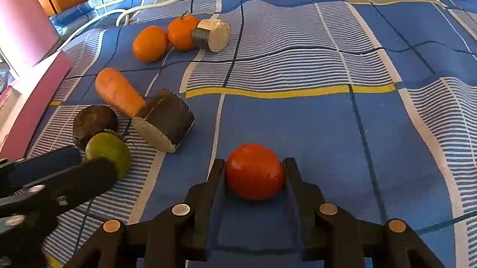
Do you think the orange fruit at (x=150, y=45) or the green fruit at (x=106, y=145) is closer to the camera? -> The nearer one is the green fruit.
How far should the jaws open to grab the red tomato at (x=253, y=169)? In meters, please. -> I'd put it at 0.028 meters.
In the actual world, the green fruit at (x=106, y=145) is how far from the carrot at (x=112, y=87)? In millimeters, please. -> My estimate is 66 millimeters.
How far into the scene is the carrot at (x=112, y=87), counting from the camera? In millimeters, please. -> It's roughly 165 millimeters from the lens.
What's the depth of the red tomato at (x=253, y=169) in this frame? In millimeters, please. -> Looks like 103 millimeters.
